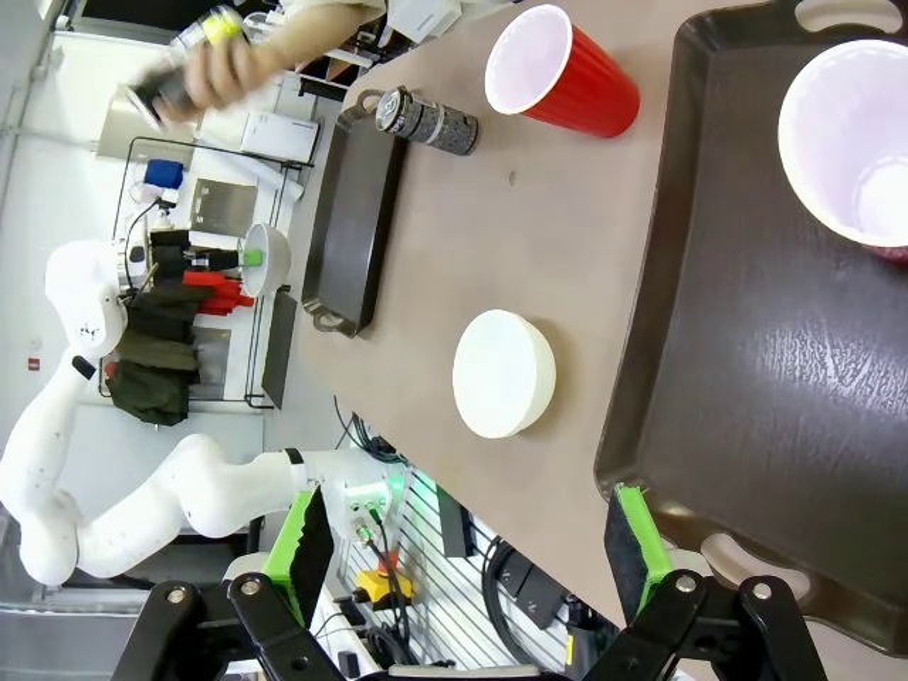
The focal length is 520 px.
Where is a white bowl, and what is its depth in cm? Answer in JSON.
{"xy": [502, 361], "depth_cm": 45.5}
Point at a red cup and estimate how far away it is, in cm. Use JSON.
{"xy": [575, 95], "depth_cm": 34.0}
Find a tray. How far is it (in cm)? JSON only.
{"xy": [355, 212], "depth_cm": 81.1}
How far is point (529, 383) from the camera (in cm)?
41.6
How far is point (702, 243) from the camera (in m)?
0.334
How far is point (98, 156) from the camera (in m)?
2.894
